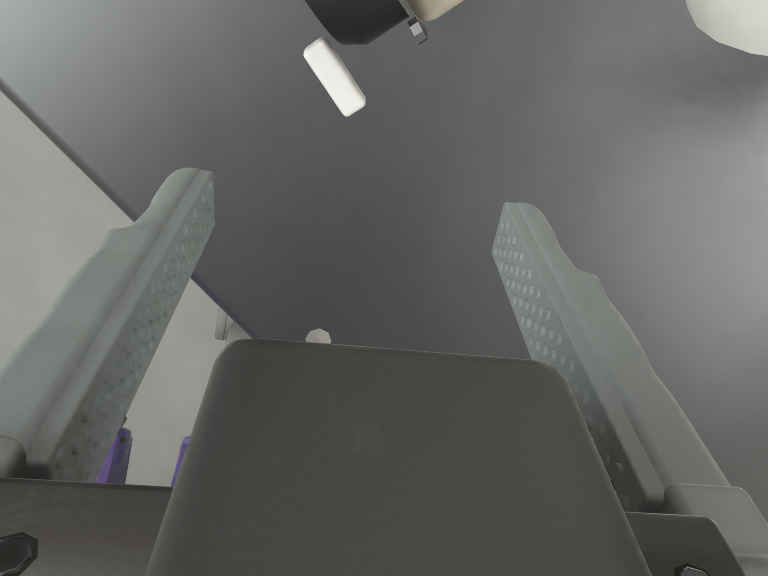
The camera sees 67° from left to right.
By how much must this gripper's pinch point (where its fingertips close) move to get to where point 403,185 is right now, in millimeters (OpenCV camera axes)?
(20, -46, 216)

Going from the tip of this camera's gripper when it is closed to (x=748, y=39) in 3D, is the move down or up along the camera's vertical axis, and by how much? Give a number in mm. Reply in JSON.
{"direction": "up", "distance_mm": 64}

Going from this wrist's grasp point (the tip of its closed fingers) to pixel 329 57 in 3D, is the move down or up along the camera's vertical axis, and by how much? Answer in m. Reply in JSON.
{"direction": "up", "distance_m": 0.060}

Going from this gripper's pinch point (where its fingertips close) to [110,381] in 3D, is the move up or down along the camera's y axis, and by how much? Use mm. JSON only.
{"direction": "down", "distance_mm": 36}

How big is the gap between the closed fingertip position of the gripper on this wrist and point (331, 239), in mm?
241

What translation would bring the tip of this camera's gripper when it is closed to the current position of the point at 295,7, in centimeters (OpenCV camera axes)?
(-4.1, -13.2, 15.1)

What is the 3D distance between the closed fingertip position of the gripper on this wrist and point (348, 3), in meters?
0.065

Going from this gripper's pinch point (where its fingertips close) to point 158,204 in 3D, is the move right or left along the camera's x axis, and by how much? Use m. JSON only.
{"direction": "left", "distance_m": 0.046}

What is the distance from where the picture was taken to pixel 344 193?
0.385m

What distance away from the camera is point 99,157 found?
366 millimetres

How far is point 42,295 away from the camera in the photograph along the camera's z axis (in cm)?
138.4

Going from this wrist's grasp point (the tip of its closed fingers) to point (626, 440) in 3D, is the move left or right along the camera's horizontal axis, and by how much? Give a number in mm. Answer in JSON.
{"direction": "right", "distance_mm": 45}

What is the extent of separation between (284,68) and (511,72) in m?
0.133

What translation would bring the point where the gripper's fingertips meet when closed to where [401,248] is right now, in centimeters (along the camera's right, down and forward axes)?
(2.0, -0.6, 24.5)

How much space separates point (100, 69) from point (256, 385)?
354 millimetres

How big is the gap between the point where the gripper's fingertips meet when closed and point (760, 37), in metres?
0.149

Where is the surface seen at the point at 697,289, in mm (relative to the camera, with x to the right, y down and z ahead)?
(237, 1, 440)

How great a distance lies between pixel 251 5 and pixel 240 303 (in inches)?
8.15

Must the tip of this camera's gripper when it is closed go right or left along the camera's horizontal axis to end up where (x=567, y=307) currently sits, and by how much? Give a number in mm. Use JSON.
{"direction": "right", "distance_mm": 46}

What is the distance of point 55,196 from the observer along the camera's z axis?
123.4 cm
